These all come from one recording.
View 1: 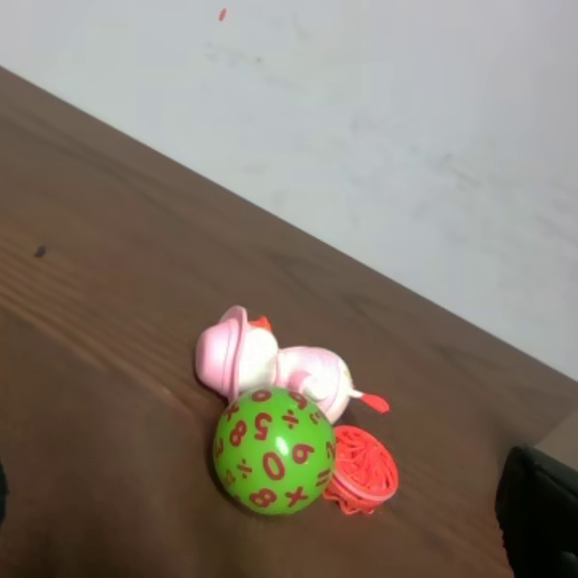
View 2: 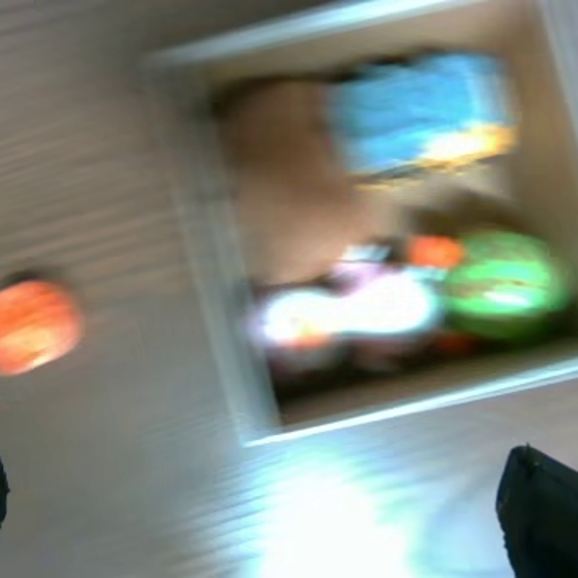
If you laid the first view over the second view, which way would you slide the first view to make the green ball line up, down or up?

Up.

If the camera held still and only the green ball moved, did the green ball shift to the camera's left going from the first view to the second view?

No.

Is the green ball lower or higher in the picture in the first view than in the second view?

Lower.

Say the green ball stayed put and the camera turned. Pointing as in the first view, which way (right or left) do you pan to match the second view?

Left.

